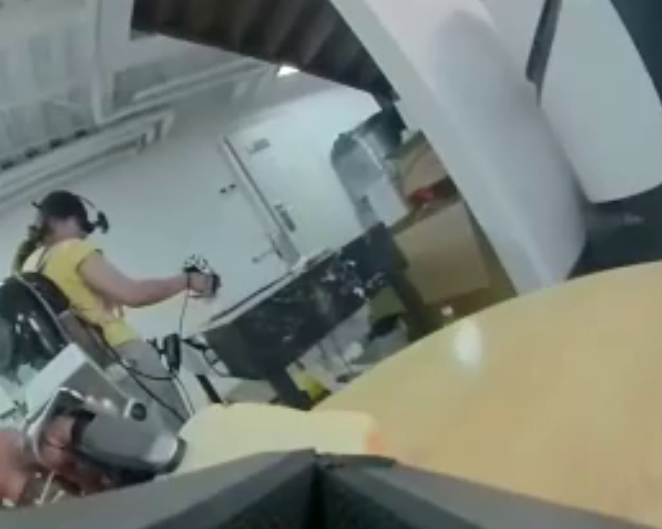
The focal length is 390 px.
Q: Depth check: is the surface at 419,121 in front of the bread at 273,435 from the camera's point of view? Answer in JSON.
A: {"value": false}
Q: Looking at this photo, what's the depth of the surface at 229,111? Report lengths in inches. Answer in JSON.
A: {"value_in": 142.3}
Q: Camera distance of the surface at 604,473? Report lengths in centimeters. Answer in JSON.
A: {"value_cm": 16.0}
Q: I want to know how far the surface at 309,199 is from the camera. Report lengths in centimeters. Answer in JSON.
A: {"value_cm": 382.7}
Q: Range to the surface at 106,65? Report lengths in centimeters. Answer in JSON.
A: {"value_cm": 203.8}
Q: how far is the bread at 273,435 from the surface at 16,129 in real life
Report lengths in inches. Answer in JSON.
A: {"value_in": 128.1}
